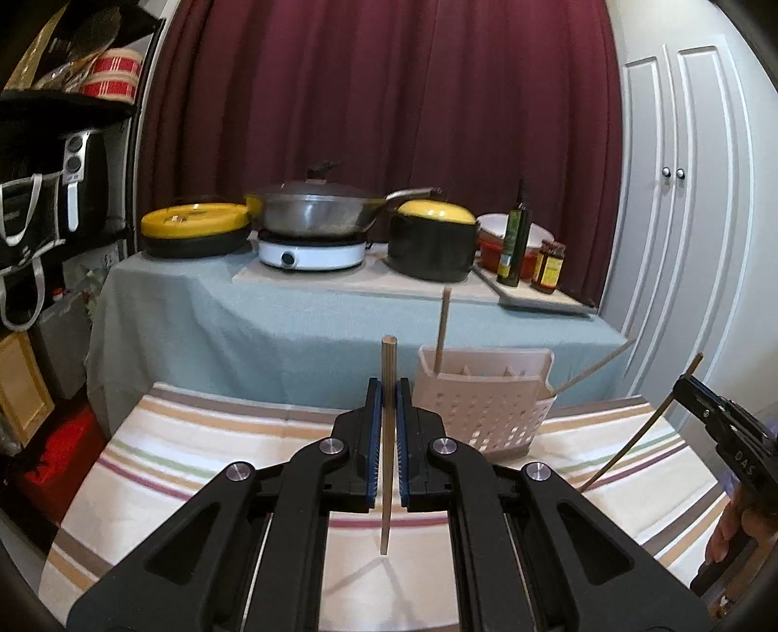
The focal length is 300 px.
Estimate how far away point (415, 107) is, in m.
0.810
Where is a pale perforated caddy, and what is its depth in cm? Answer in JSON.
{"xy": [486, 404], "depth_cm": 31.2}
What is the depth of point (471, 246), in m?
0.665
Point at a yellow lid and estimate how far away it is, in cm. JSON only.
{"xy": [437, 211], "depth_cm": 61.3}
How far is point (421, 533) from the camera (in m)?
0.257
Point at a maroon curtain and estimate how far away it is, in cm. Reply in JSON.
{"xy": [389, 97], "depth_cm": 81.5}
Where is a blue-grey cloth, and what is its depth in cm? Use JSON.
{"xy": [273, 326], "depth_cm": 50.2}
